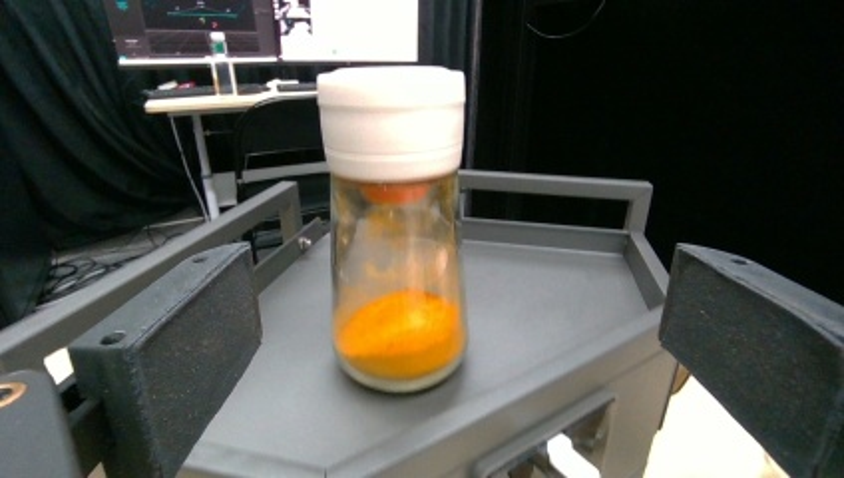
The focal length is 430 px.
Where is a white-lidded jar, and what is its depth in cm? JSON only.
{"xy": [391, 106], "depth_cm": 13.9}
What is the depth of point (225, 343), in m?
0.083
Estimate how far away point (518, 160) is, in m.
1.570
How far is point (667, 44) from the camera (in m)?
1.087
